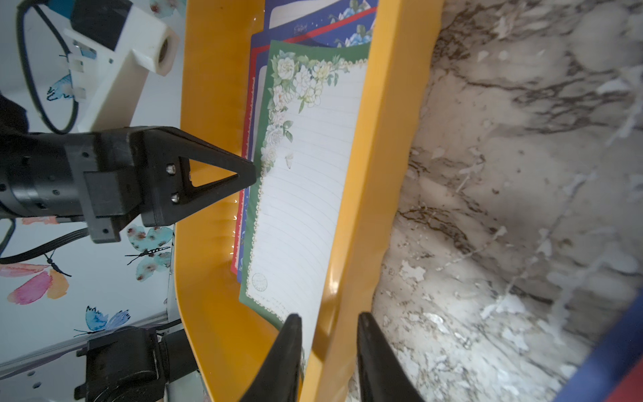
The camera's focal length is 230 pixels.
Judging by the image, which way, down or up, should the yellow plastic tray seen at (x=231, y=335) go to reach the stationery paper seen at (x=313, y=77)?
up
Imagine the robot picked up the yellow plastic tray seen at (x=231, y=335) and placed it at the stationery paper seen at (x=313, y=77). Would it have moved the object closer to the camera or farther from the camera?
closer
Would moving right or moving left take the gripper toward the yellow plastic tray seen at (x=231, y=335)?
left
